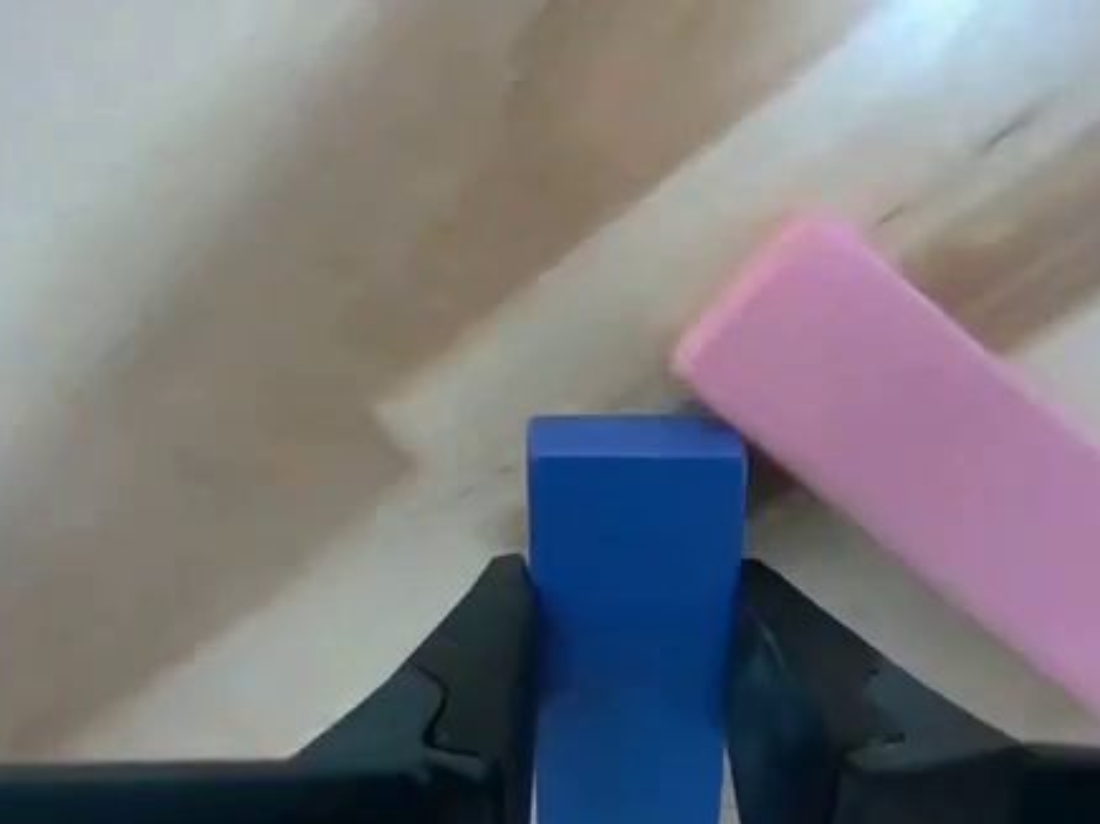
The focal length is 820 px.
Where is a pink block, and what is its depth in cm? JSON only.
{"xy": [972, 481], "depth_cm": 10.2}
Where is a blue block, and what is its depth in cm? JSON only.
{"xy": [633, 595], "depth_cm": 9.8}
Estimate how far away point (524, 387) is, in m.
0.119
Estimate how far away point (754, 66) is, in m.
0.102
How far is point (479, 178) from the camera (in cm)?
11.0
